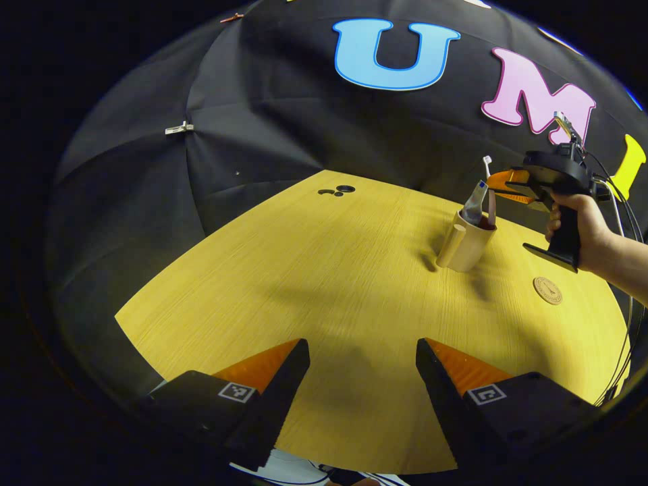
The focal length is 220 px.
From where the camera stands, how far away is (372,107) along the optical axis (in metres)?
0.450

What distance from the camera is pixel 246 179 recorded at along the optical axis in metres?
0.649

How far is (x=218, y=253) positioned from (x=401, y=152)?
0.519 meters

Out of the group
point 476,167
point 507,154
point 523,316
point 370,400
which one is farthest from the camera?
point 476,167

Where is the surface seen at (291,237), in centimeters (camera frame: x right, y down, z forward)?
(-5.7, -1.2, 37.8)

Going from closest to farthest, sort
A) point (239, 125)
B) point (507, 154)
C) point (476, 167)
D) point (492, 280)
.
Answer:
point (492, 280) < point (507, 154) < point (476, 167) < point (239, 125)

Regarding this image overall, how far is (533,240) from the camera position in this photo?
40.3cm

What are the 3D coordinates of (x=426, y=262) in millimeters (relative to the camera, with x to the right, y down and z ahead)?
(171, 38, 332)

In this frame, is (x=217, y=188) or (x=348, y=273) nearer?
(x=348, y=273)

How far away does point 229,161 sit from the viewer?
0.597 metres

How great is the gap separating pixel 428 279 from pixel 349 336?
165 millimetres

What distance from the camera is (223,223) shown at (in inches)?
26.36

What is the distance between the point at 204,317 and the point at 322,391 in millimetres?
173

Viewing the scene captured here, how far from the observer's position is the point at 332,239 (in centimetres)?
37.8

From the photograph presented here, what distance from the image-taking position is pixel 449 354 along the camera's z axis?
3.93 inches

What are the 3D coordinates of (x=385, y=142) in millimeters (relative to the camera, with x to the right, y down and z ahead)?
(155, -314, 516)

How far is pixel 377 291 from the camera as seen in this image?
0.923 ft

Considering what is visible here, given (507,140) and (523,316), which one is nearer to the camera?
(523,316)

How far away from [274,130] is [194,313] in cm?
60.2

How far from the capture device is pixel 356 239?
38.0 cm

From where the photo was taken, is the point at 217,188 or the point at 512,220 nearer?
the point at 512,220

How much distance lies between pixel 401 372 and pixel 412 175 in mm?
556

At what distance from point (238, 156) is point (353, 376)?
690 millimetres
